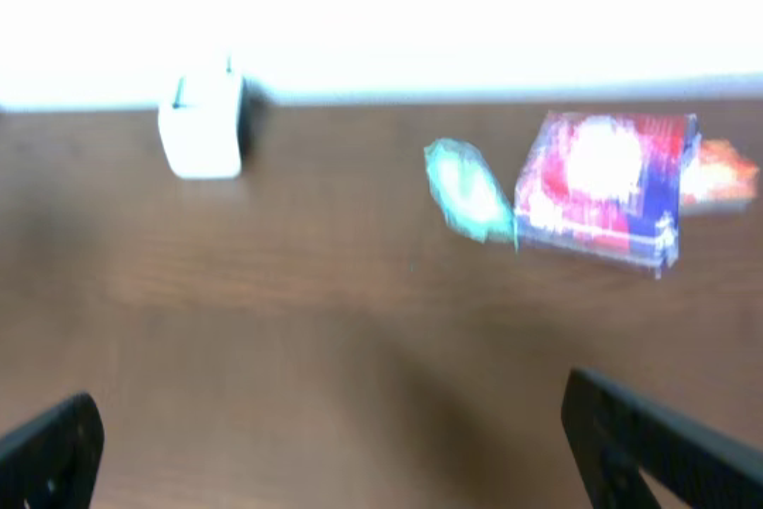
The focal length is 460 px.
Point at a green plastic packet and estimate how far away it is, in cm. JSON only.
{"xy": [468, 195], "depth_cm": 43.1}
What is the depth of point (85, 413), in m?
0.08
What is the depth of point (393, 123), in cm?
56.2
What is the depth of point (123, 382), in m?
0.38
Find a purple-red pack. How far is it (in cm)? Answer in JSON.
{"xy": [596, 202], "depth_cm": 38.3}
